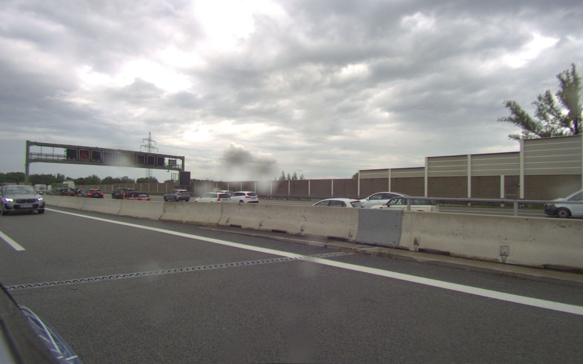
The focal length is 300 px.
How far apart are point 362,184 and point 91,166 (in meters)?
44.9

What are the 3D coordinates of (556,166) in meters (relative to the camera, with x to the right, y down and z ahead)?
(22.01, -1.11, 24.74)

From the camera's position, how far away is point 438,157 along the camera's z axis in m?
31.0

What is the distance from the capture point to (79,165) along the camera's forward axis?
50.2 meters

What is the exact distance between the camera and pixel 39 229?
34.5 feet

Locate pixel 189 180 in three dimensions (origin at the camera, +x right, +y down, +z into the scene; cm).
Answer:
(-2073, -4, 6452)

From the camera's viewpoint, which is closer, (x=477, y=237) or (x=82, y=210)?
(x=477, y=237)

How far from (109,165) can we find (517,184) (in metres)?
58.3

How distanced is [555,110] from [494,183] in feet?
71.7

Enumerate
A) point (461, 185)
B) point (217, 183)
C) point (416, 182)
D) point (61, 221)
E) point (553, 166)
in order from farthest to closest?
point (217, 183), point (416, 182), point (461, 185), point (553, 166), point (61, 221)

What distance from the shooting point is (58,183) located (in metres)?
65.0

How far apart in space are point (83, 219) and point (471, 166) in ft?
101

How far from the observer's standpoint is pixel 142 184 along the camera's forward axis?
261ft

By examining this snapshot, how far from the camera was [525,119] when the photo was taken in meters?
39.6

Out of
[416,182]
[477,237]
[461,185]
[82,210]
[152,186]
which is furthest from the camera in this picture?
[152,186]

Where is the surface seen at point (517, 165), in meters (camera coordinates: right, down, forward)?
(20.18, -1.31, 26.49)

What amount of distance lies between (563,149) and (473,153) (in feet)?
20.6

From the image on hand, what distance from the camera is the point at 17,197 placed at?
61.1 ft

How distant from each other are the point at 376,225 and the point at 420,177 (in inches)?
1095

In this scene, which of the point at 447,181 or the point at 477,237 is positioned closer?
the point at 477,237

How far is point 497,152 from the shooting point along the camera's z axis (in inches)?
1081

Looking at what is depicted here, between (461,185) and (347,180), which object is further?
(347,180)

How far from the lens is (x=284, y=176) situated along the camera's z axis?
72340mm
